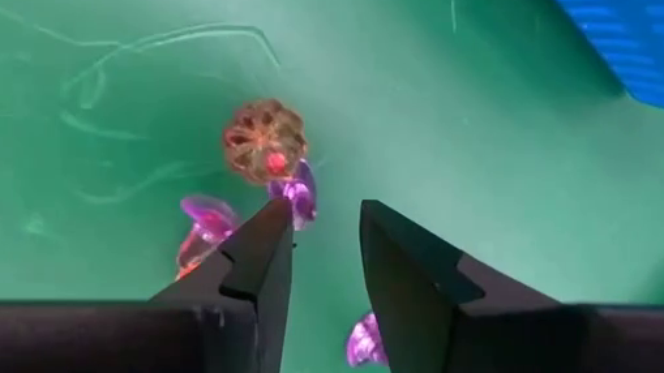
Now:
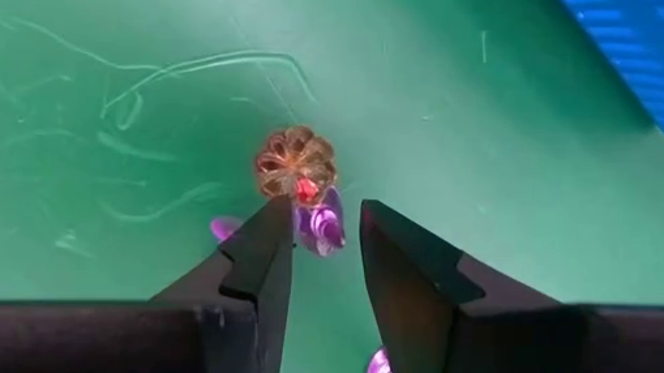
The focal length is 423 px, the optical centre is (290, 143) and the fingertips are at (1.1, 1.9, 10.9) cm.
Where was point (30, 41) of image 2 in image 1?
out of view
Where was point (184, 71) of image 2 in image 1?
[147, 46]
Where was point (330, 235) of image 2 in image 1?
[303, 209]
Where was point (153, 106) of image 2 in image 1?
[116, 83]
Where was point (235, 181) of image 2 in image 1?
[204, 158]
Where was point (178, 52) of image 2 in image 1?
[140, 28]
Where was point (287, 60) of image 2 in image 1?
[254, 33]
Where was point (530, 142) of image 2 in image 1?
[502, 112]
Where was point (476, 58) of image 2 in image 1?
[448, 28]
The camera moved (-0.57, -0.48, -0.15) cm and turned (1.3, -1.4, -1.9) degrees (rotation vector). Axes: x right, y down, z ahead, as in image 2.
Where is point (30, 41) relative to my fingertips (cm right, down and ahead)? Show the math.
Match in image 1: out of view, so can't triangulate
Depth by eye ≈ 10.8 cm
Right of the camera = (x - centre x) · depth / focal length = (30 - 290) · 10.8 / 423 = -6.6 cm
Down from the camera = (y - centre y) · depth / focal length = (41 - 143) · 10.8 / 423 = -2.6 cm
Offset = (right, down, depth) - fingertips = (-6.6, -2.6, 10.8) - (1.1, 1.9, 10.9) = (-7.7, -4.5, -0.1) cm
Would closing now pinch that exact spot? no
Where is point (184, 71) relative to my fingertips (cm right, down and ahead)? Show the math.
Match in image 1: (147, 46)
Lens distortion: small
Corrected for the turn = (147, 46) rotated by (-1.3, 1.4, 1.9) degrees = (162, 52)
Disparity in x = 162 - 184 = -22 px
Pixels from centre = 162 - 290 = -128 px
Depth = (focal length · move right - pixels from centre · move ahead) / disparity = (423 · (-0.57) - (-128) · (-0.15)) / (-22) = (-241.11 - 19.2) / (-22) = -260.31 / (-22) = 11.8 cm
Right of the camera = (x - centre x) · depth / focal length = (184 - 290) · 11.8 / 423 = -3.0 cm
Down from the camera = (y - centre y) · depth / focal length = (71 - 143) · 11.8 / 423 = -2.0 cm
Offset = (right, down, depth) - fingertips = (-3.0, -2.0, 11.8) - (1.1, 1.9, 10.9) = (-4.1, -3.9, 0.9) cm
Would closing now pinch that exact spot? no
